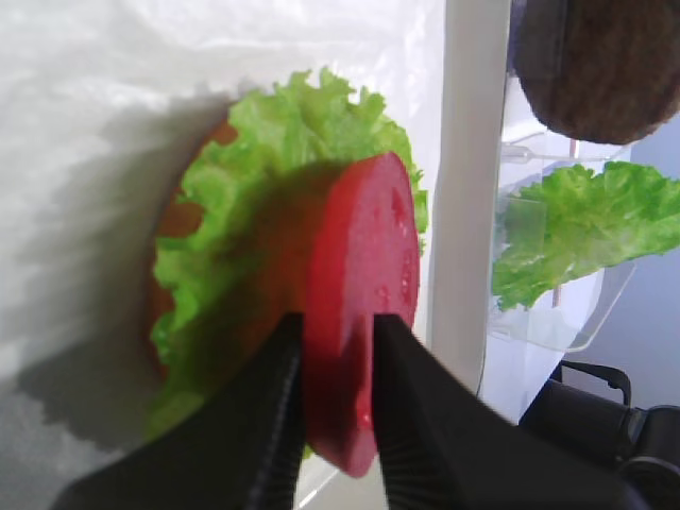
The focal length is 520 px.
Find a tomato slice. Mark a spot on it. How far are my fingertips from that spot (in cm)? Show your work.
Where the fingertips would meet: pixel (345, 350), depth ≈ 12.1 cm
Tomato slice: pixel (364, 265), depth ≈ 11.5 cm
Forward = object depth - fingertip depth = 11.5 - 12.1 = -0.6 cm
Right of the fingertips ≈ 0.4 cm
Down from the fingertips ≈ -2.0 cm
Distance = √(forward² + right² + down²) = √((-0.6)² + 0.4² + (-2.0)²) = 2.1 cm
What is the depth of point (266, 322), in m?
0.123
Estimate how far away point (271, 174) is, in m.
0.121
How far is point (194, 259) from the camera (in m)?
0.107
